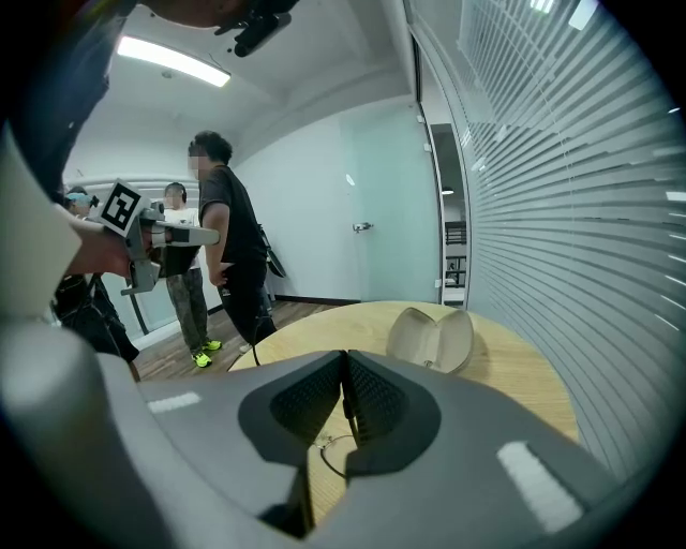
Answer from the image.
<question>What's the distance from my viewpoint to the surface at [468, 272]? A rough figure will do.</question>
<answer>68 cm from the camera.</answer>
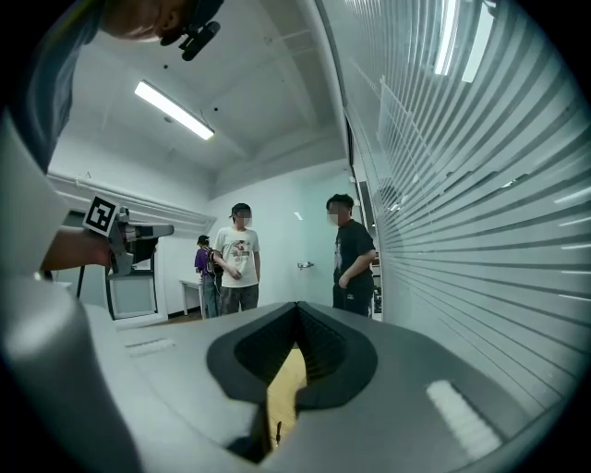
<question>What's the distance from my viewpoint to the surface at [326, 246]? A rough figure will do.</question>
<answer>177 cm from the camera.</answer>
